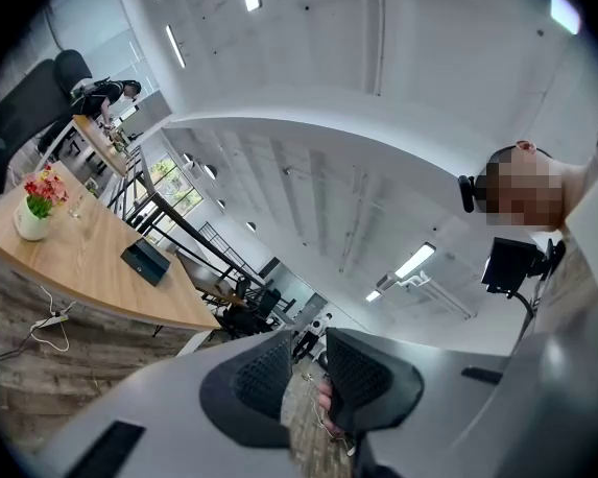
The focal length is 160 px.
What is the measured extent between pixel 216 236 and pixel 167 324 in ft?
23.930

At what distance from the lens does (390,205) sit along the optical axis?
8.275ft

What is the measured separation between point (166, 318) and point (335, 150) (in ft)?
4.695

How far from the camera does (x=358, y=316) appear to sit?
18.418 feet

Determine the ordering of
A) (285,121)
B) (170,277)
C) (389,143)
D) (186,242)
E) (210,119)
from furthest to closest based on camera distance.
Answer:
1. (186,242)
2. (210,119)
3. (285,121)
4. (170,277)
5. (389,143)

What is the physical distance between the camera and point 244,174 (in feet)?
19.236

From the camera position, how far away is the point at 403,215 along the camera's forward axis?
2440mm

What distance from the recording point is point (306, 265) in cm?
689.8

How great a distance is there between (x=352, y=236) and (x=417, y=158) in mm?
3396

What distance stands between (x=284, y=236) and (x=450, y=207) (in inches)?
266.98

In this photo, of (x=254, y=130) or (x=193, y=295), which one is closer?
(x=193, y=295)

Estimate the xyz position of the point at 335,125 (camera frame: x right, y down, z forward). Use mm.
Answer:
(249, -802, 971)

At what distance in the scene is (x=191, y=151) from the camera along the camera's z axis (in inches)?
214.43

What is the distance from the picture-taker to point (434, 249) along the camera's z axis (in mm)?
1740

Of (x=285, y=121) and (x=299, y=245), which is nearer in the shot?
(x=285, y=121)

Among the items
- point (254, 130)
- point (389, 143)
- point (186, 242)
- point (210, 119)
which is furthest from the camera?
point (186, 242)

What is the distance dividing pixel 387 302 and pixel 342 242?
245.8 centimetres

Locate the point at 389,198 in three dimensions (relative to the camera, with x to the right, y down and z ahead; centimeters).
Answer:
(155.2, -71.0, 245.3)

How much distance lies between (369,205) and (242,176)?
5192mm

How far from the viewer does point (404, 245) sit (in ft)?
9.337

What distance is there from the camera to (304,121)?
3.556 feet

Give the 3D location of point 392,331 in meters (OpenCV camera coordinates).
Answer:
(3.416, 3.345, 4.656)

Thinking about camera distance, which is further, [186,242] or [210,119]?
[186,242]
